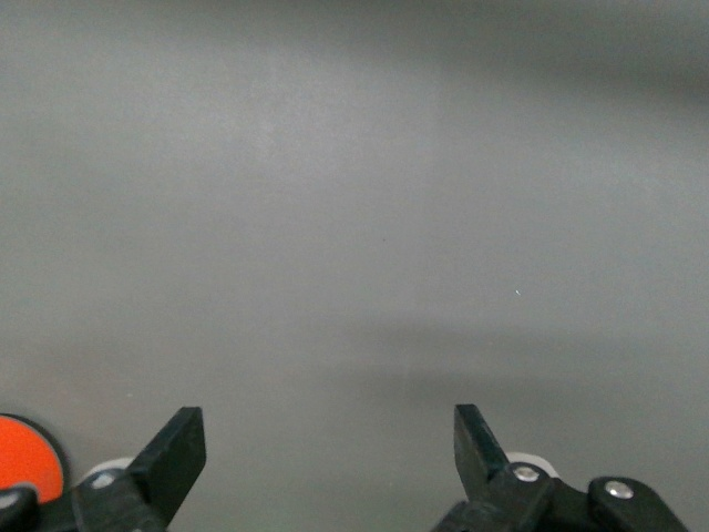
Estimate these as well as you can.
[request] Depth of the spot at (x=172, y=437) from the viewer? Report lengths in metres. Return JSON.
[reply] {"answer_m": 0.129}
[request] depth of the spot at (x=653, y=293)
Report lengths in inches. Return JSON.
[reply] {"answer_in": 22.5}
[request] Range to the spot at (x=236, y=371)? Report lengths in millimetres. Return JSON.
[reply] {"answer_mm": 588}
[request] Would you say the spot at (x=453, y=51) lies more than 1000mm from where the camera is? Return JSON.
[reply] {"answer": false}
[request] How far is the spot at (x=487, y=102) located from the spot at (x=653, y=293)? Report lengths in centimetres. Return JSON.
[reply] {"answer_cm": 33.7}
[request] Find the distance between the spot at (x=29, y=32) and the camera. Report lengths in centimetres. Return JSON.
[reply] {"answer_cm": 52.5}
